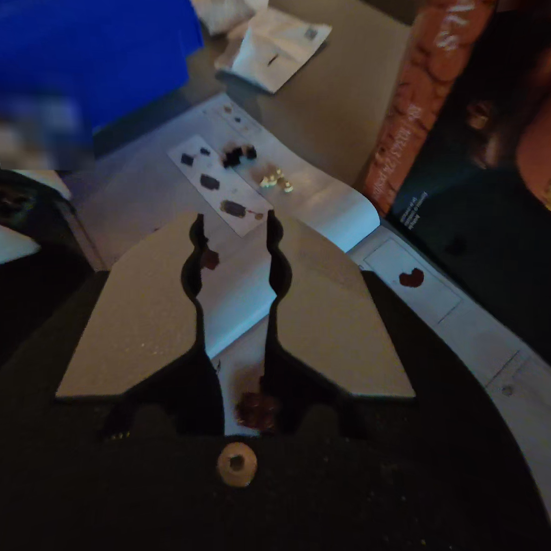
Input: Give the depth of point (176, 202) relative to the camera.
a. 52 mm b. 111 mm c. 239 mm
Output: c
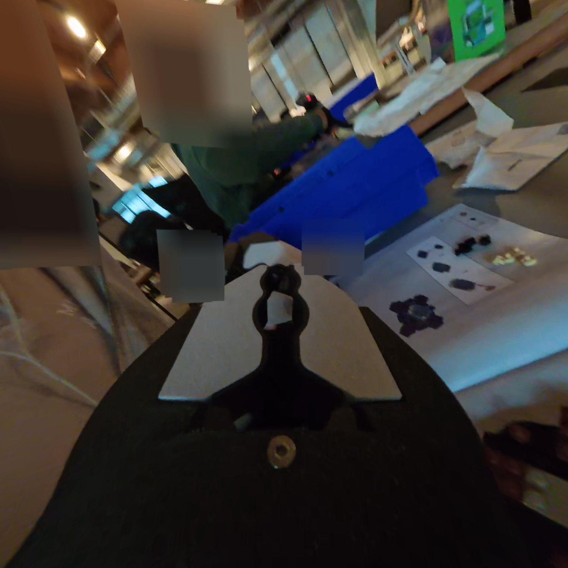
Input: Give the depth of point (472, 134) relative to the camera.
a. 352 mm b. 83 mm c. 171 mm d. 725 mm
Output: a
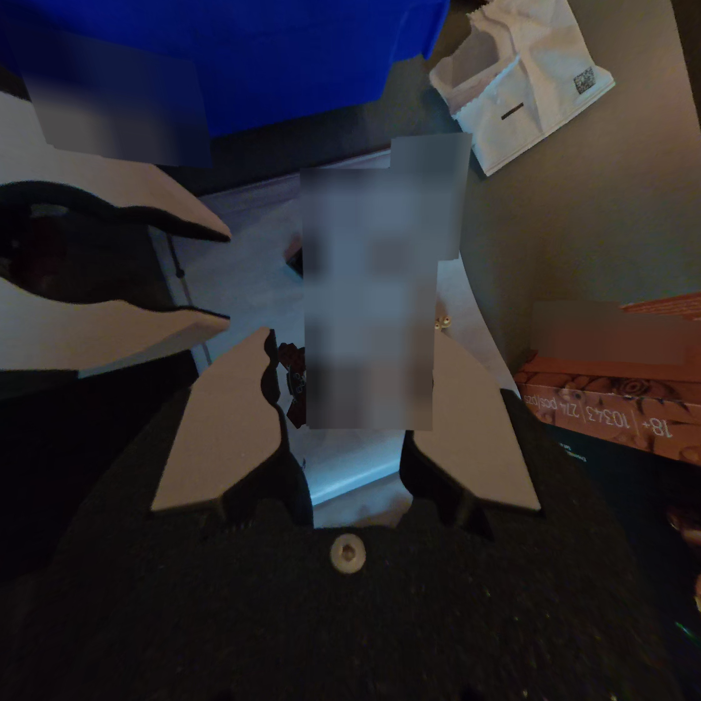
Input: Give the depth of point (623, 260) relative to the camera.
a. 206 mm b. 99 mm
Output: a
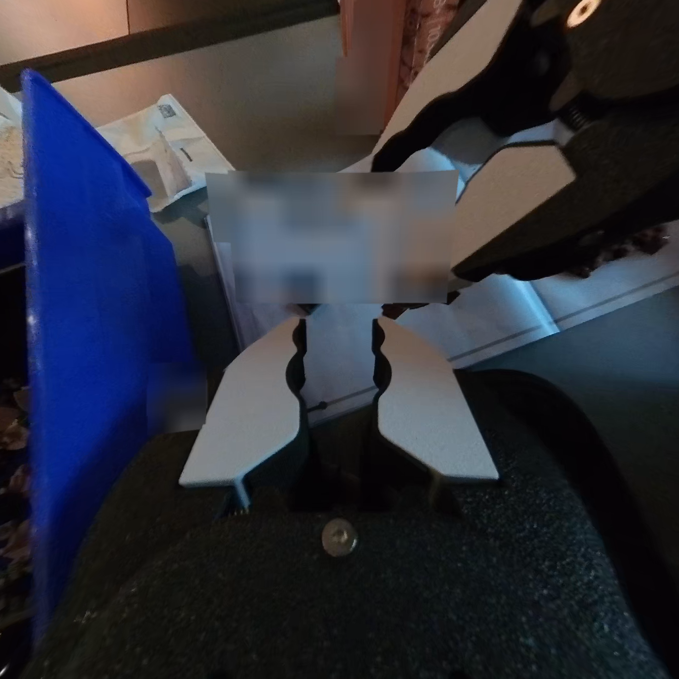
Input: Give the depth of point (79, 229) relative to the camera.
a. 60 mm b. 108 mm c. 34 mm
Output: b
